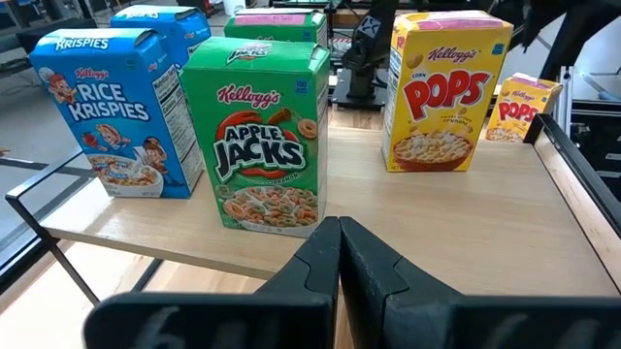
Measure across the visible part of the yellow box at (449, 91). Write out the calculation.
True size ~ 7.7 cm
Opposite edges: (389, 86), (491, 96)
Size in the image = sqrt((491 - 389)**2 + (96 - 86)**2) = 102 px
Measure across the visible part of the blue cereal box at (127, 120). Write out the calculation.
True size ~ 12.6 cm
Opposite edges: (87, 29), (161, 196)
Size in the image = sqrt((161 - 87)**2 + (196 - 29)**2) = 183 px
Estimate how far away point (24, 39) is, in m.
2.755
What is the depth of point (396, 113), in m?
0.252
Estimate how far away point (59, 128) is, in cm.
247.3
